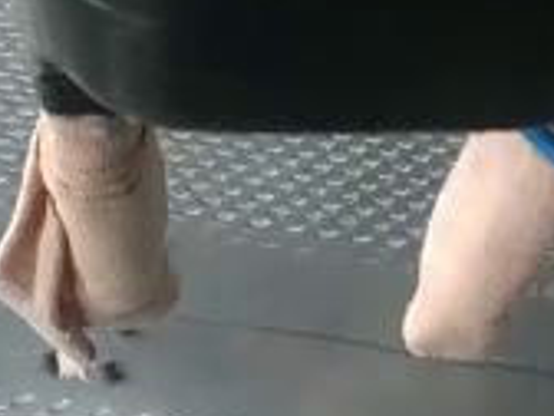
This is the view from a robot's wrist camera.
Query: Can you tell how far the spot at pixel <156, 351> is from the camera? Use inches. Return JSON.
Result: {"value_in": 20.6}
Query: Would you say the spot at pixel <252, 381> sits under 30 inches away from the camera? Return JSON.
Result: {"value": true}
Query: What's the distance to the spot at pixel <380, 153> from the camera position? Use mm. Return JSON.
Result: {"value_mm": 626}
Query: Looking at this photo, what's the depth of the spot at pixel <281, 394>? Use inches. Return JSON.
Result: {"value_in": 20.0}
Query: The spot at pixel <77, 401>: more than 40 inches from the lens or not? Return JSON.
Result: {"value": false}
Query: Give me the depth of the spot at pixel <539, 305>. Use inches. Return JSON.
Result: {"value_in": 21.8}
